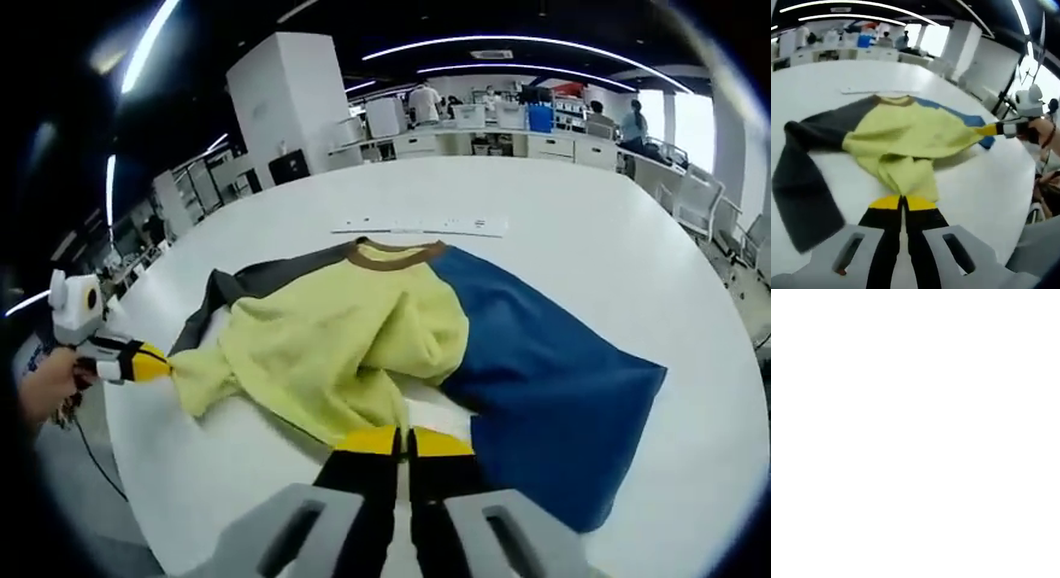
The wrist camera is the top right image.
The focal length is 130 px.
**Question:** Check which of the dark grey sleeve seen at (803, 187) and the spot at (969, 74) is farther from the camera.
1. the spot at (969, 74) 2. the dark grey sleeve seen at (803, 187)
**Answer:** 1

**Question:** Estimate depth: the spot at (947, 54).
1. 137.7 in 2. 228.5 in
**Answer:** 1

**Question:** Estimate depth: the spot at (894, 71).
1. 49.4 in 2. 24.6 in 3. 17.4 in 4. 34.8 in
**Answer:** 2

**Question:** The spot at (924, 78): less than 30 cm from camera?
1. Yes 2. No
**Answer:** 2

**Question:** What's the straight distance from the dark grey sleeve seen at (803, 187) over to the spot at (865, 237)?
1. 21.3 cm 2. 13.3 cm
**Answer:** 2

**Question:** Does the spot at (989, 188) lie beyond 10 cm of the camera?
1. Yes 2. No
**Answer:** 1

